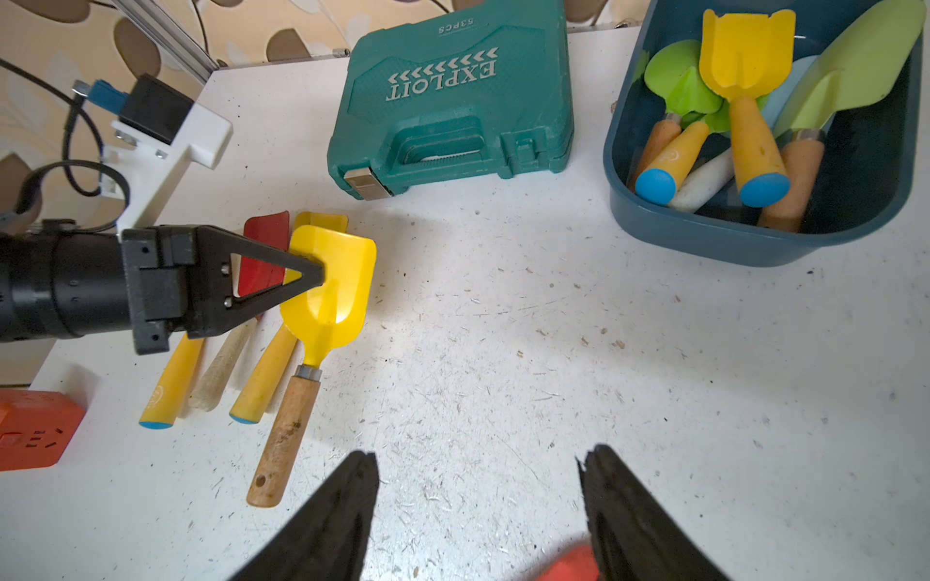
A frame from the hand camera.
Prompt: How far left or right should I steer the arm to line up with the yellow shovel at (324,315)?
1) left 122 mm 2) right 122 mm
Response: 1

Prompt: Please estimate the fingertips' distance from the teal case at (457,103).
1) 295 mm 2) 640 mm 3) 136 mm 4) 63 mm
Response: 1

Prompt: Quick check: fingertips to the yellow shovel at (324,315), along the approach axis, how far?
1) 619 mm 2) 317 mm 3) 162 mm
Response: 3

